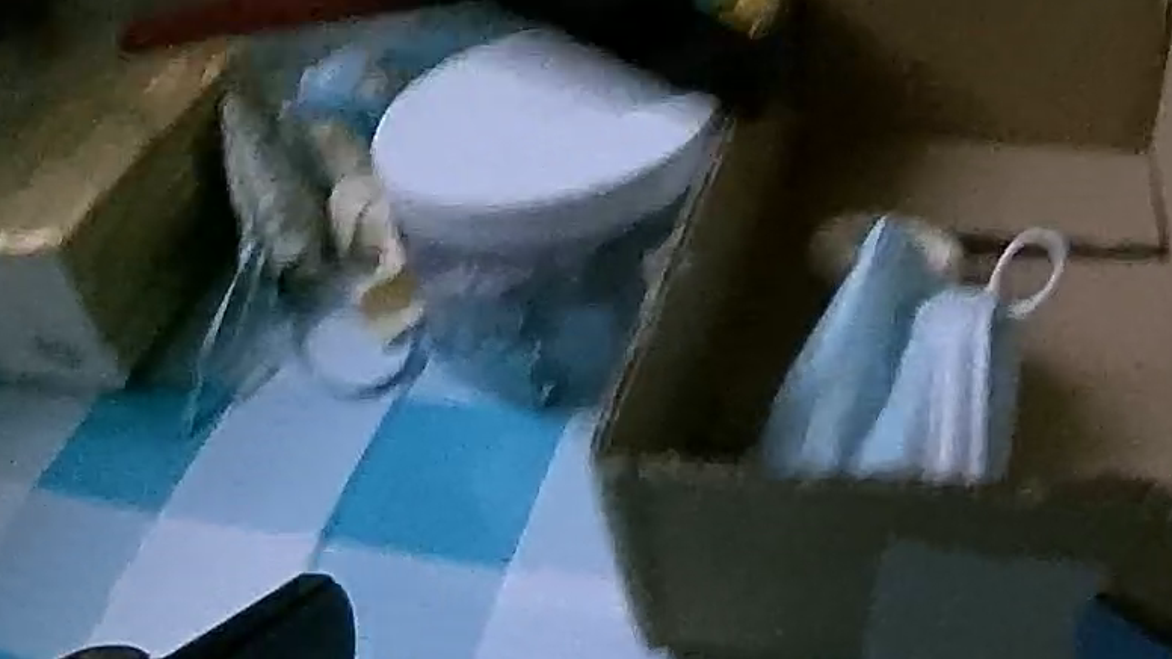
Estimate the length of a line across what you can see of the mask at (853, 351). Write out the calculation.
Actual size ≈ 2.2 cm
Edges: (811, 332), (897, 372)
Size in pixels = √((897 − 811)² + (372 − 332)²) = 95 px
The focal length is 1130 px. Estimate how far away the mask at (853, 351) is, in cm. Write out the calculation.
Distance = focal length × actual size ÷ size in pixels = 1130 × 2.2 ÷ 95 = 26.2 cm
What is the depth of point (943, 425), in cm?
23.9
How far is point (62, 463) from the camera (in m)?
0.303
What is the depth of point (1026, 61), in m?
0.358
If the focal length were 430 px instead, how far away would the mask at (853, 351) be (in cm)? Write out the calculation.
Distance = focal length × actual size ÷ size in pixels = 430 × 2.2 ÷ 95 = 10.0 cm
